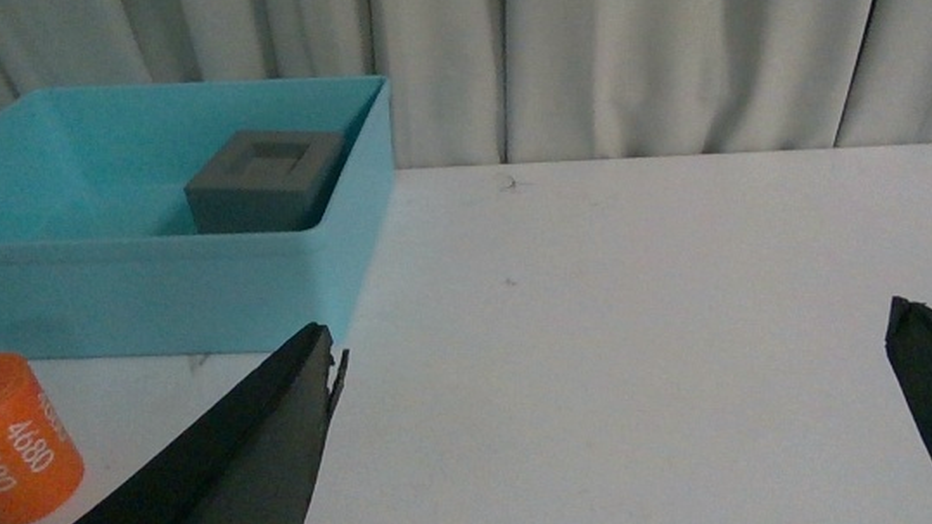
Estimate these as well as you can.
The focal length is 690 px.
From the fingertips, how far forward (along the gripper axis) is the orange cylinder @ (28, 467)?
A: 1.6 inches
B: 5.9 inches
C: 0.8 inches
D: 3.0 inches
B
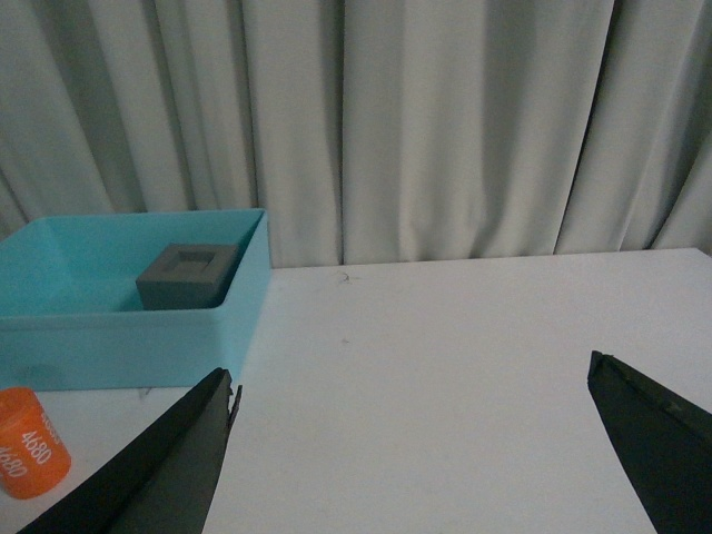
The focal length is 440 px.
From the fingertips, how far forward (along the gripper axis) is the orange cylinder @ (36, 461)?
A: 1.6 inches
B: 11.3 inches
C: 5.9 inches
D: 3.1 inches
C
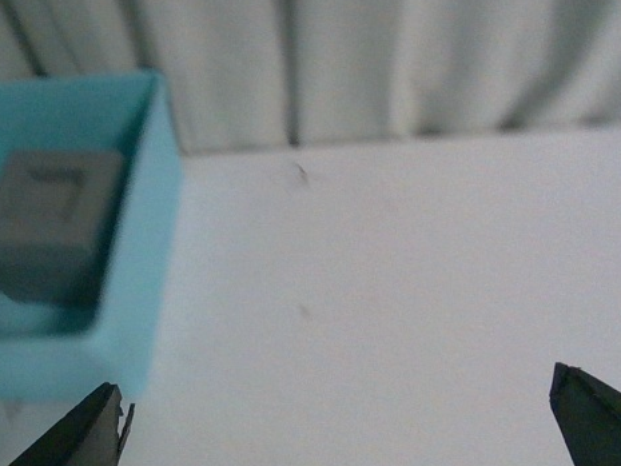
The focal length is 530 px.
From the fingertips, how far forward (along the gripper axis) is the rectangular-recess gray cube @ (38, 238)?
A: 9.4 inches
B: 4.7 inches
A
